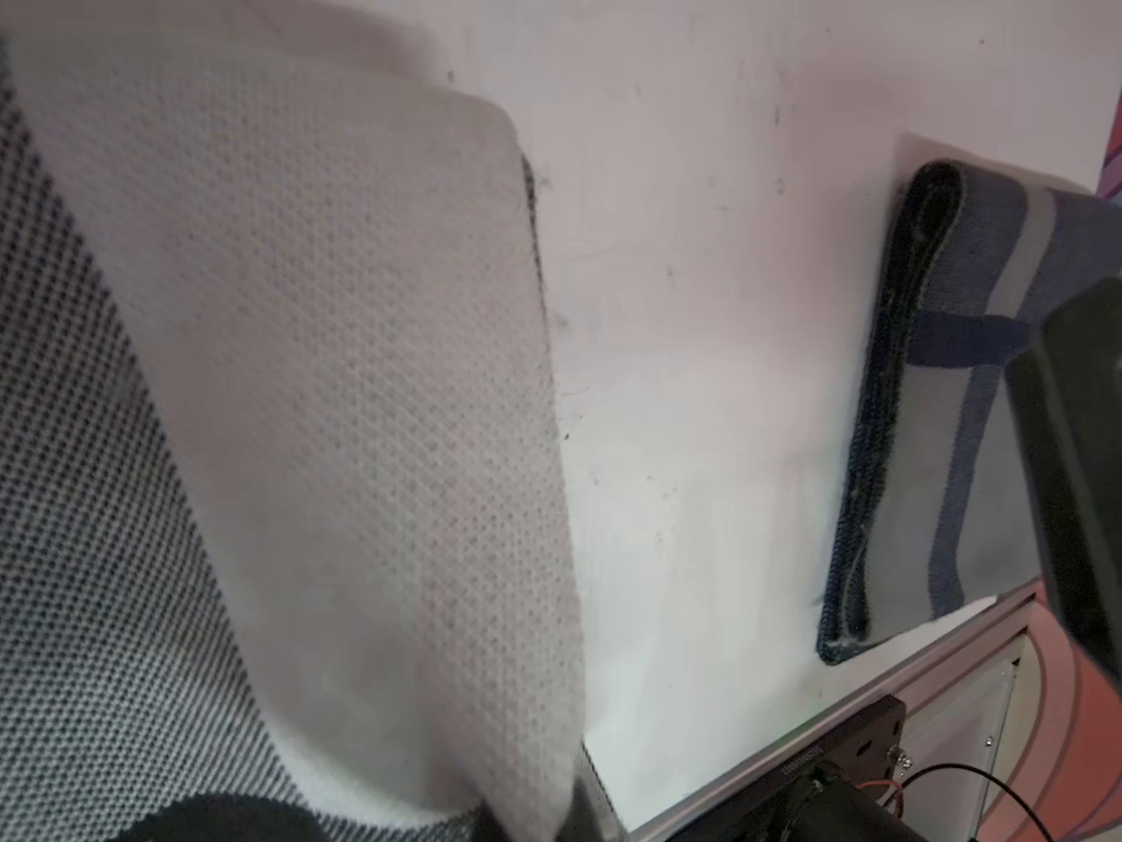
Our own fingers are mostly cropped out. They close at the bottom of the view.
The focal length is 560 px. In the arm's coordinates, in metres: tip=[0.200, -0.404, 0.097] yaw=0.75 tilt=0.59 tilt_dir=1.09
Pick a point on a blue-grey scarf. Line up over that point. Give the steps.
Blue-grey scarf: pixel (978, 415)
Where the gripper would land: (385, 606)
Error right in the picture ≈ 0.292 m
Error up in the picture ≈ 0.032 m
Picture right, in the arm's axes = (cos(yaw), sin(yaw)) = (cos(0.75), sin(0.75)) = (0.732, 0.682)
Picture up, in the arm's axes = (-sin(yaw), cos(yaw)) = (-0.682, 0.732)
Move = error right · picture right + error up · picture up = 0.292 · (0.732, 0.682) + 0.032 · (-0.682, 0.732) = (0.192, 0.223) m
Target = tip + move = (0.200, -0.404) + (0.192, 0.223) = (0.392, -0.181) m
Distance to move = √(0.192² + 0.223²) = 0.294 m
Lined up already (within 0.02 m)? 0.294 ≥ 0.02, so no
